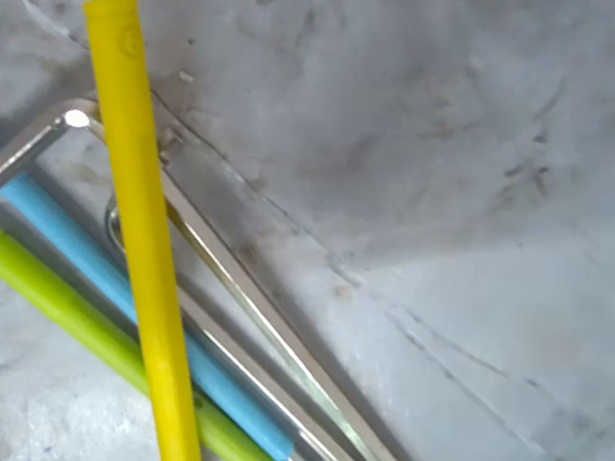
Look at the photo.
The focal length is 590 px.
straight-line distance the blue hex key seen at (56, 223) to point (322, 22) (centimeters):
7
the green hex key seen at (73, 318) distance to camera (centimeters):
13
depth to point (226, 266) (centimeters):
13
